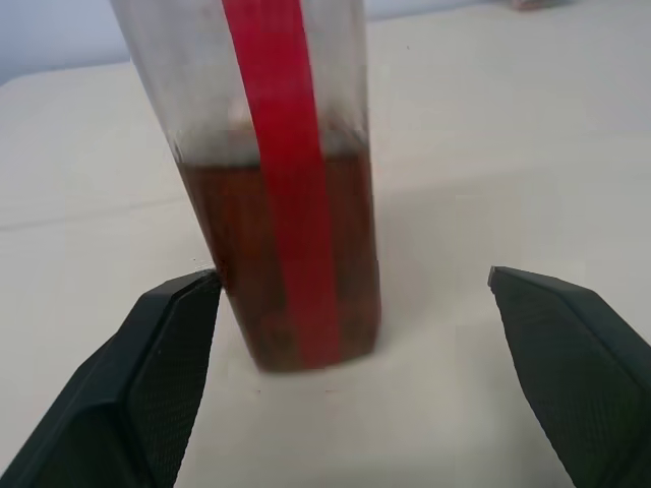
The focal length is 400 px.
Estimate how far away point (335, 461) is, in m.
0.098
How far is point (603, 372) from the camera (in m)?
0.062
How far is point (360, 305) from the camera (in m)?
0.116
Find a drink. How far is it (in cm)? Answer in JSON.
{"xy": [227, 193], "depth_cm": 8.7}
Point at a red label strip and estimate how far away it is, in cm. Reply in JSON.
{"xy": [268, 31], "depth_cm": 6.9}
